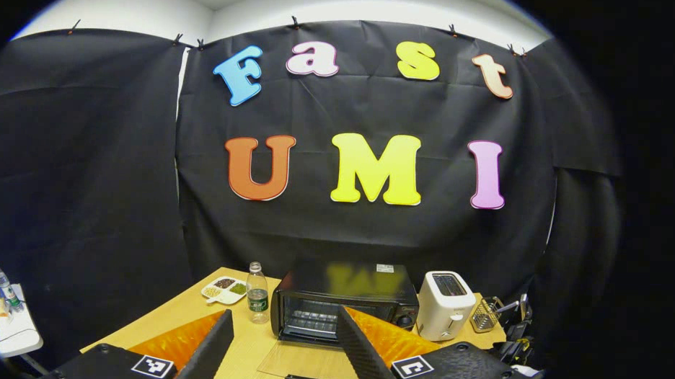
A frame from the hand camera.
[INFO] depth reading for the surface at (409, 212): 0.85 meters
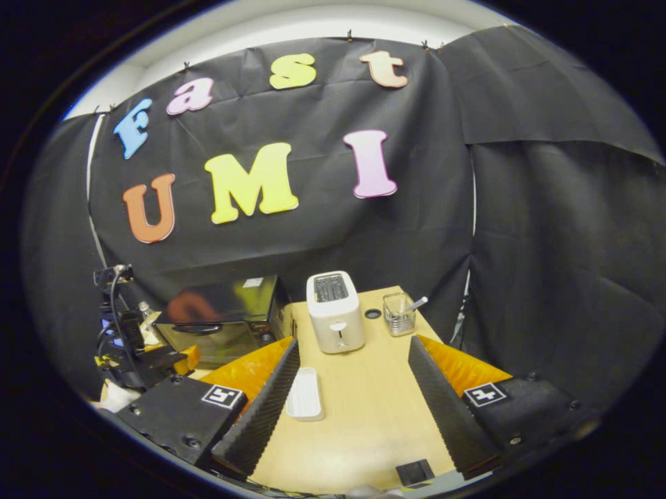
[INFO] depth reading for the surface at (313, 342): 0.56 meters
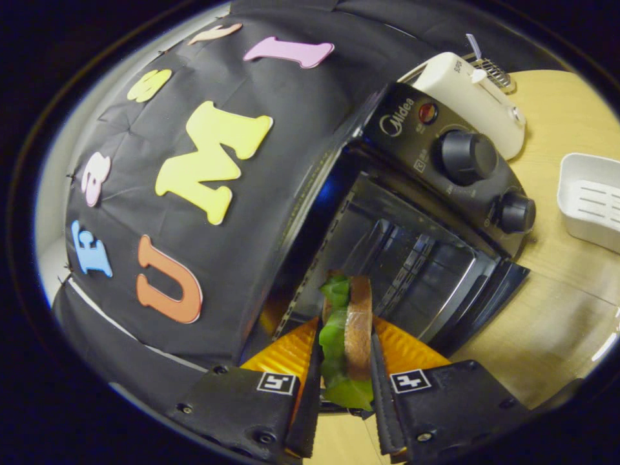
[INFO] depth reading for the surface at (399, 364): 0.07 meters
